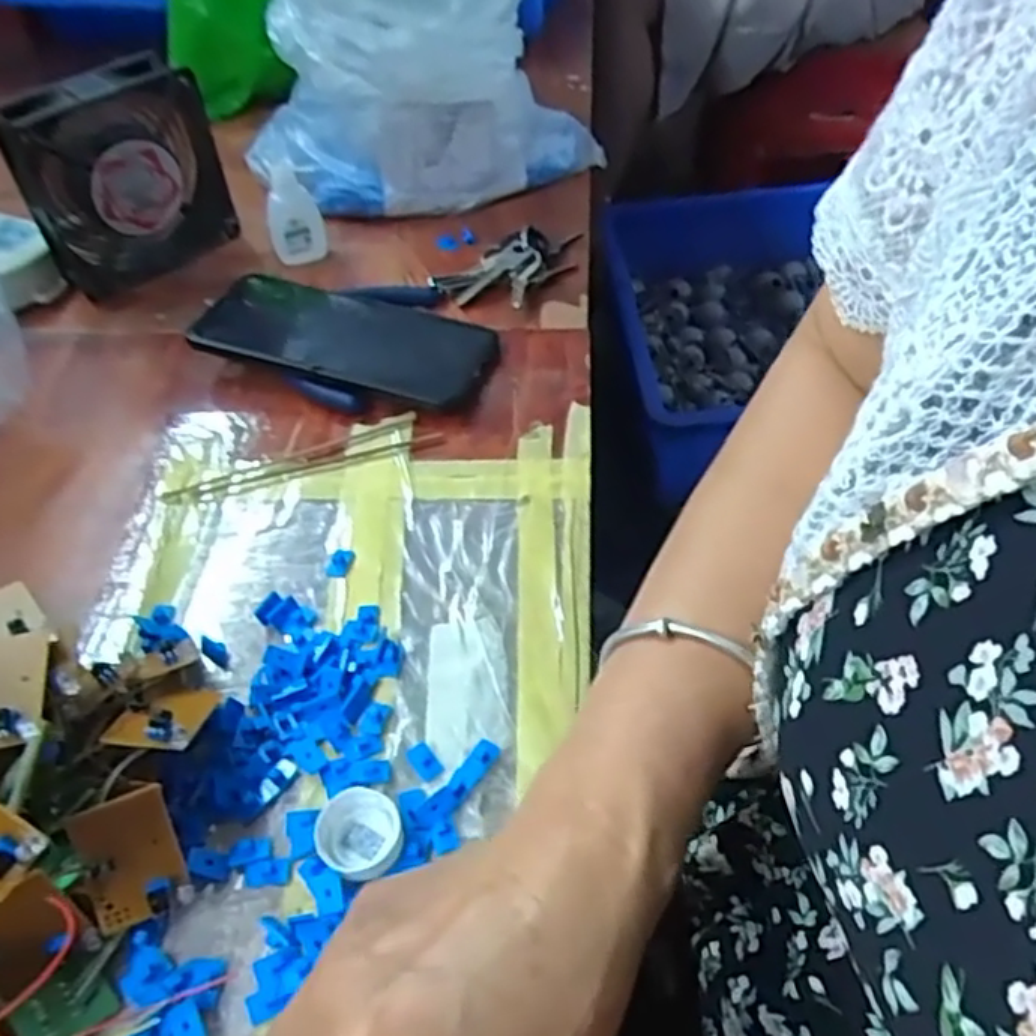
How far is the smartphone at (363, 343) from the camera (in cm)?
52.8
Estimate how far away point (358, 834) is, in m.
0.325
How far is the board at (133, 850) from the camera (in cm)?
30.8
